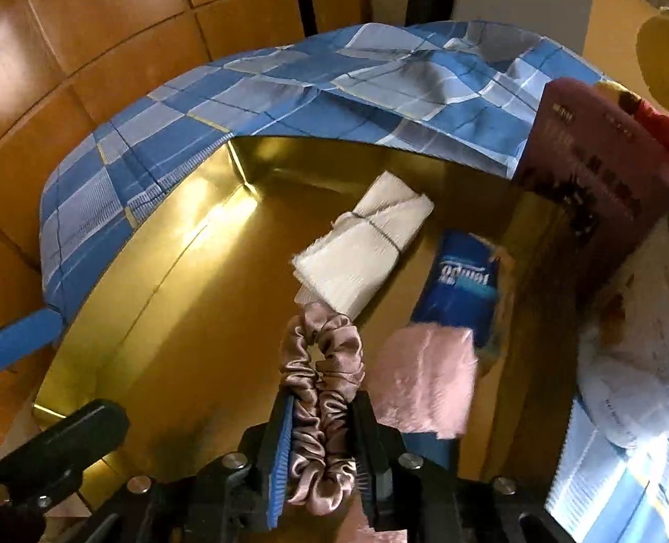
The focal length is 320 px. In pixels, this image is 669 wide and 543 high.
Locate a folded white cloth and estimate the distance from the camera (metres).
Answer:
[370, 250], 0.182 metres

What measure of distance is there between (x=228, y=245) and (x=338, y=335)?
0.504 ft

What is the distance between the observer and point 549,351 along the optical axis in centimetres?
13.5

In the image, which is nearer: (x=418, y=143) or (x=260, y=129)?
(x=418, y=143)

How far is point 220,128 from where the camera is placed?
1.215 feet

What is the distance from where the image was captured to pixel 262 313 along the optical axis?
201mm

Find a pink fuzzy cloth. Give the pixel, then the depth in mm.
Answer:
(427,379), 127 mm

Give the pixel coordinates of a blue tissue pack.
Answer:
(465, 286)

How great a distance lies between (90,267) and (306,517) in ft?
1.003

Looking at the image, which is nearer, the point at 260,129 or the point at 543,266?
the point at 543,266

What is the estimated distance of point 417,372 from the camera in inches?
5.13

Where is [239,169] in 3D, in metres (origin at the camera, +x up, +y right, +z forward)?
(0.097, -0.085, 0.273)

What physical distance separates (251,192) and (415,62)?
365 mm

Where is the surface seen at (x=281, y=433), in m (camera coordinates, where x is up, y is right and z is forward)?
(-0.050, -0.016, 0.088)

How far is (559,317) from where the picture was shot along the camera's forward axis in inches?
5.40

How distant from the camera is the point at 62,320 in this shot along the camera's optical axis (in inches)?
8.73

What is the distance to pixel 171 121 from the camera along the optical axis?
43.4 centimetres

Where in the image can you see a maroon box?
[602, 152]

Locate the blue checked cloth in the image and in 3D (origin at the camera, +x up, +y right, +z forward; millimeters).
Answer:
(164, 126), at (249, -272, 428)

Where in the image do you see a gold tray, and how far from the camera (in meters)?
(164, 296), 0.221 meters

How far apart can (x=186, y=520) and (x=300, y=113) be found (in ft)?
1.296

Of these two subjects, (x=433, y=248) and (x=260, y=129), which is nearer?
(x=433, y=248)

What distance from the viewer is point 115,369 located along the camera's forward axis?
188 mm
